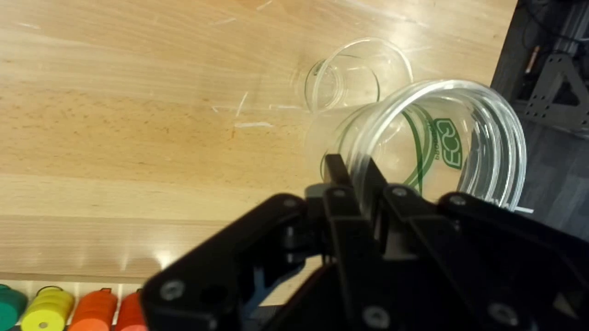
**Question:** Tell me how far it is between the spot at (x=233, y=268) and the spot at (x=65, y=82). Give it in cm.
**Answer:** 31.0

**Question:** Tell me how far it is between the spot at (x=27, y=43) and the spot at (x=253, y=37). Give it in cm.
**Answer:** 19.6

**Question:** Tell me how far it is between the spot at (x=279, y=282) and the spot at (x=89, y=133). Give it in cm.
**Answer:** 29.5

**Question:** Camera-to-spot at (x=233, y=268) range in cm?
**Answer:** 8.8

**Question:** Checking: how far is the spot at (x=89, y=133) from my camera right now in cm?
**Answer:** 32.6

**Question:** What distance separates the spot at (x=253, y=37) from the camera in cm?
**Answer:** 34.5

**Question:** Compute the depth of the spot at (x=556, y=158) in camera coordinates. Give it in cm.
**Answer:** 177.0

